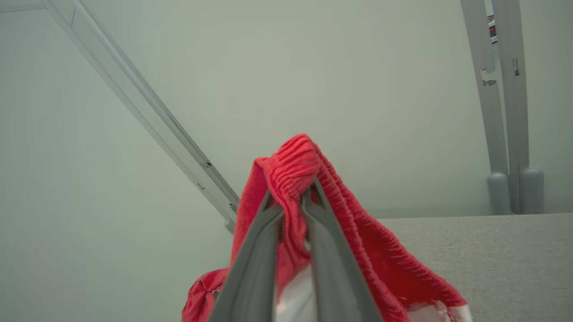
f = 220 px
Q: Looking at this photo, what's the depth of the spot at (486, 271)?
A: About 28.8 centimetres.
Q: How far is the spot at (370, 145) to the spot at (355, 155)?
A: About 5.7 centimetres.
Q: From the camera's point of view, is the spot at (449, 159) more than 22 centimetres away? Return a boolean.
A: True
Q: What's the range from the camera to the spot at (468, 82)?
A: About 44.0 centimetres.
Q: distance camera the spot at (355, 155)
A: About 65.7 centimetres.
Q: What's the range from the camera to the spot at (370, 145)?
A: About 61.9 centimetres.
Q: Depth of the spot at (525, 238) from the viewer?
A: About 29.7 centimetres.
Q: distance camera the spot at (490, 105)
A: About 44.1 centimetres.
